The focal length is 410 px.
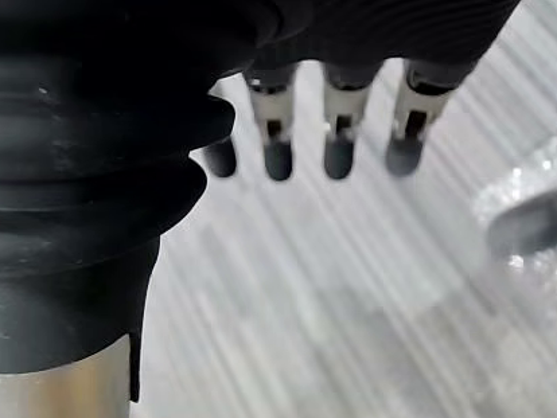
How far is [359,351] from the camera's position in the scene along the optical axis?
1.966 feet

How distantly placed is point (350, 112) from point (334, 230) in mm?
478

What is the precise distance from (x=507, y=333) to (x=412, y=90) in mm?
505

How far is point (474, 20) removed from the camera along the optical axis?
0.08m

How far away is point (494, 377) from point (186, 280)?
0.51 m

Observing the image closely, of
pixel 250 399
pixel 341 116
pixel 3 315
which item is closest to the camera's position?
pixel 3 315

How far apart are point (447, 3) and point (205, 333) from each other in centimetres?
72.8

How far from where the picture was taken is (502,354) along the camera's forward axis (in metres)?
0.52

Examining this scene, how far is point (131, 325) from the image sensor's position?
12.7cm

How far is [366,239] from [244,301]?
0.783ft

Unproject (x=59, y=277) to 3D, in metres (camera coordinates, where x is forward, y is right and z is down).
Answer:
(0.076, -0.040, 0.013)

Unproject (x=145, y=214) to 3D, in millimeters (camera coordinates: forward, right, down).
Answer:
(62, -20, 1)

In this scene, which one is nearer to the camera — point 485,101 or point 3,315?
point 3,315

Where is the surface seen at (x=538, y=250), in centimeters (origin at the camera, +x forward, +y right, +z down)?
(49.9, 32.1, 5.1)

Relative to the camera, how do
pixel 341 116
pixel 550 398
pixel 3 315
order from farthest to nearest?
pixel 550 398 → pixel 341 116 → pixel 3 315

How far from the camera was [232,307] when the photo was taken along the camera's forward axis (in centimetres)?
70.6

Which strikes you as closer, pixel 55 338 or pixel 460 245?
pixel 55 338

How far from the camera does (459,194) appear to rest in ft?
1.78

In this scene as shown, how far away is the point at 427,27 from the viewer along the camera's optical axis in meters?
0.08

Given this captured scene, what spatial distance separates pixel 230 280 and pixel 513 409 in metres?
0.45

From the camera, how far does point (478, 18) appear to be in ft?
0.25

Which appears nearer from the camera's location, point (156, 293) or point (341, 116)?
point (341, 116)

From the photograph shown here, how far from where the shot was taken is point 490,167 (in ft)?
1.73
